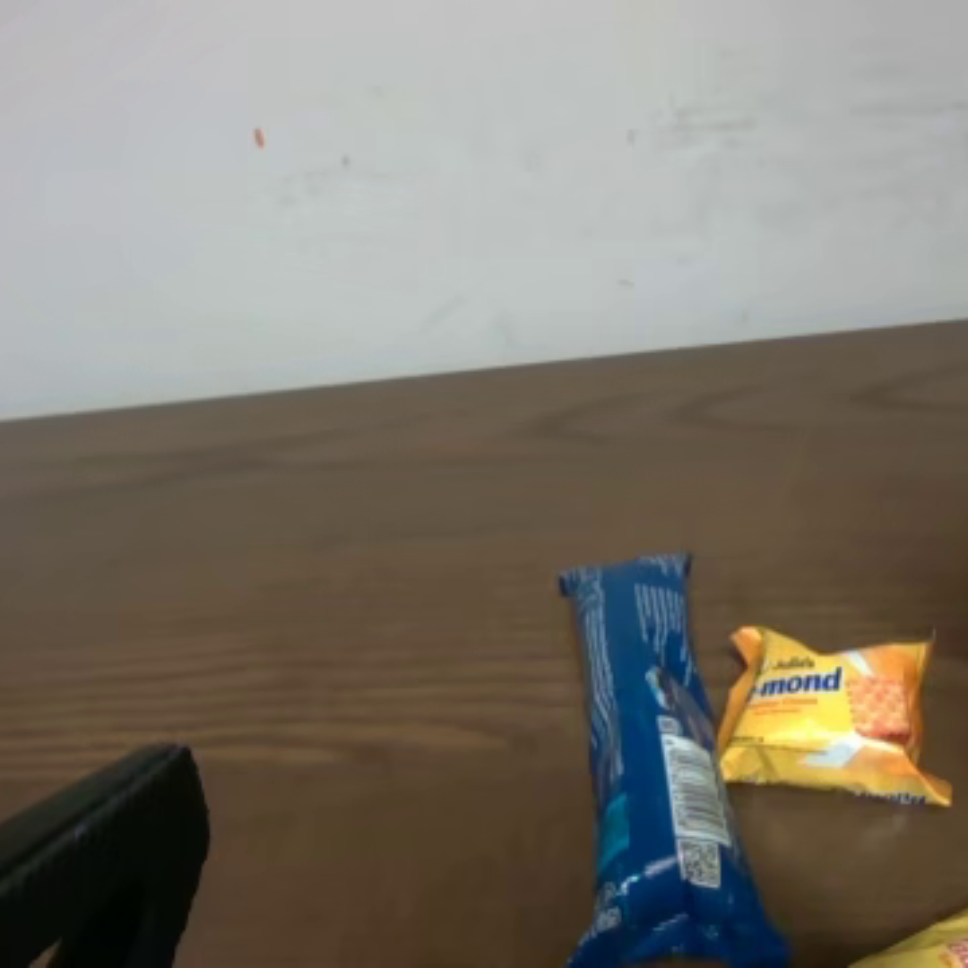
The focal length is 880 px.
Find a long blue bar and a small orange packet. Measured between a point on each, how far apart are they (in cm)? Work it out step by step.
Long blue bar: at (660, 767), depth ~ 25.2 cm
Small orange packet: at (832, 724), depth ~ 27.6 cm
Offset across the image ~ 5.6 cm
Depth offset = 27.6 - 25.2 = 2.4 cm
Straight-line distance = sqrt(offset across the image**2 + depth offset**2) = sqrt(5.6**2 + 2.4**2) = 6.1 cm
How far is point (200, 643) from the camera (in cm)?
38.7
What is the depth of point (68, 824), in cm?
7.4
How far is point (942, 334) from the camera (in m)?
0.579
